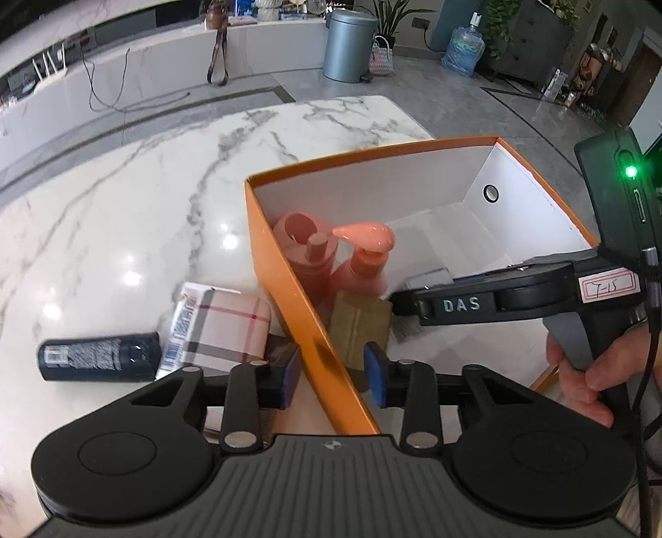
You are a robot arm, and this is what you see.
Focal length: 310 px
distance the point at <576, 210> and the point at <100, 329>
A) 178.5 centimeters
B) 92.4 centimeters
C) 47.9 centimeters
A
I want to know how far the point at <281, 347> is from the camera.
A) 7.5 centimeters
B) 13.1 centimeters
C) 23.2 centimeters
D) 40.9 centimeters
C
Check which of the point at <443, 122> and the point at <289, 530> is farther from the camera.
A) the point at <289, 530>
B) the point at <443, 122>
B
